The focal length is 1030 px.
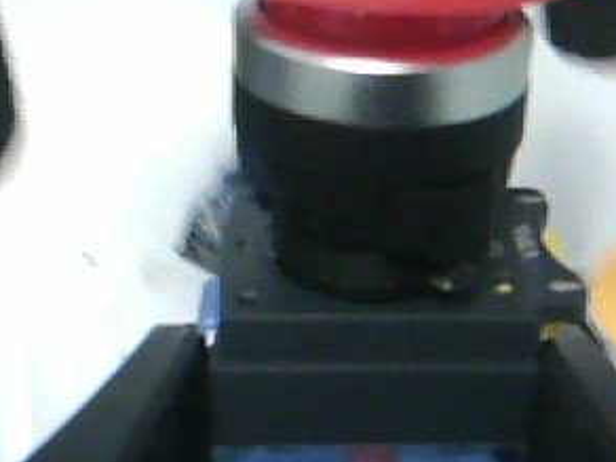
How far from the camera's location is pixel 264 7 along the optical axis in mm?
96

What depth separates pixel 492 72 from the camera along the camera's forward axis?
91mm

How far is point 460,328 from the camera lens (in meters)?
0.101

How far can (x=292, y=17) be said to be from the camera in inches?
3.65

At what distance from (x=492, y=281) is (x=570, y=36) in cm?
4.1

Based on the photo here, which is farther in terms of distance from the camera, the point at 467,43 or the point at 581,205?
the point at 581,205

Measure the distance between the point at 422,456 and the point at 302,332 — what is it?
0.018 m

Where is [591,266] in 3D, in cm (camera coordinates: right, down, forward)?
(12.0, 1.5, 43.1)

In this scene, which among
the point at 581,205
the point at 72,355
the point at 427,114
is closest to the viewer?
the point at 427,114

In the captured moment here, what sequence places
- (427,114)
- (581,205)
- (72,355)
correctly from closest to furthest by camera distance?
(427,114)
(72,355)
(581,205)

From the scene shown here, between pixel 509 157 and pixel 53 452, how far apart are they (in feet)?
0.163

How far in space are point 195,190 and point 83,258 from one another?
4.7 centimetres

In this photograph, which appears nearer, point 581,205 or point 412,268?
point 412,268

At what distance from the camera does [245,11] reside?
0.098 m

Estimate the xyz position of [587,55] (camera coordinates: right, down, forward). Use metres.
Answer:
(0.036, -0.023, 0.131)

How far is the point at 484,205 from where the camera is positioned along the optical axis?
10.0cm

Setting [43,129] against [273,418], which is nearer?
[273,418]

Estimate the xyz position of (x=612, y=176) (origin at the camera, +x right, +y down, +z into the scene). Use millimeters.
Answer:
(134, -24, 447)

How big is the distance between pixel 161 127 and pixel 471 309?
29.6cm

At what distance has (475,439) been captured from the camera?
0.105 m

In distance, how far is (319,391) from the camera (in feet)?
0.337

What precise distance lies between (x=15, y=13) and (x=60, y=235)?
3.39 inches

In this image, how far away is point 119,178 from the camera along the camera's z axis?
14.85 inches
